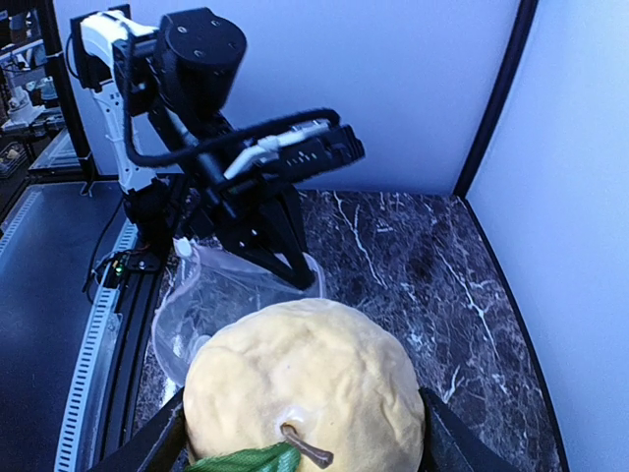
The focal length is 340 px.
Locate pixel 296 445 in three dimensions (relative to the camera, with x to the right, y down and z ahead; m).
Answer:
(-0.002, 0.046, 0.064)

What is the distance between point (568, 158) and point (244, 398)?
674mm

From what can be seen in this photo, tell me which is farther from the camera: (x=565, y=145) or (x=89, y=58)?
(x=565, y=145)

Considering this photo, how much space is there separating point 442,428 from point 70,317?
0.655 metres

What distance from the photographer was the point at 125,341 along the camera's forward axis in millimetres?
498

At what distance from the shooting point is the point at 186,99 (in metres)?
0.215

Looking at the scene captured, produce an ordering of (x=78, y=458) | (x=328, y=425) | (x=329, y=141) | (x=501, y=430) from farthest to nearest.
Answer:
(x=501, y=430) > (x=78, y=458) > (x=329, y=141) > (x=328, y=425)

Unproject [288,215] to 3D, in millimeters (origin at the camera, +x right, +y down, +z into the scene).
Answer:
(-13, -16, 259)

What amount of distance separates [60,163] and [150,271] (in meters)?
0.574

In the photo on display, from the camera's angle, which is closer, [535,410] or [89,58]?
[89,58]

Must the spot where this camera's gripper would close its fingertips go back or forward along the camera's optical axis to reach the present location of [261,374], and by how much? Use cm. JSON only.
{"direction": "back", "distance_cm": 1.7}

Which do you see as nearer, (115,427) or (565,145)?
(115,427)

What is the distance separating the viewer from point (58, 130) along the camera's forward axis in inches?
38.81

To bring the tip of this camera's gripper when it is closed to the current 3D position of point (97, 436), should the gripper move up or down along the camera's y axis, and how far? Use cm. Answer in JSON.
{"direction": "down", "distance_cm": 25.1}

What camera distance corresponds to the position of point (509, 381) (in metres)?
0.491

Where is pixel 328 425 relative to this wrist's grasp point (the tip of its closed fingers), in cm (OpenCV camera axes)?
(0.5, -1.0, -2.6)

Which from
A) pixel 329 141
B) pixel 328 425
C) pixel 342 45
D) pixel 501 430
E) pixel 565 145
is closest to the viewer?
pixel 328 425

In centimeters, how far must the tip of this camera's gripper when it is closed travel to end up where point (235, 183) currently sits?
16.6

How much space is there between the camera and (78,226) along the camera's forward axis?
2.180 feet

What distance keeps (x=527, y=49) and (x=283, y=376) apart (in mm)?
820

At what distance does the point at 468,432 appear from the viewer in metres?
0.065

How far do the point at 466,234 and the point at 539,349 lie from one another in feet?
1.048

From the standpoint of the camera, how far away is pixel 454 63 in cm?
62.9

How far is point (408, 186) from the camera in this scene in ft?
2.875

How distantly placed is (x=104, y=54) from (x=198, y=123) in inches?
8.91

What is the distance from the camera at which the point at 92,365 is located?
458mm

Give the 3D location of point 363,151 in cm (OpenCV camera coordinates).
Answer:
(3.7, -5.4, 20.8)
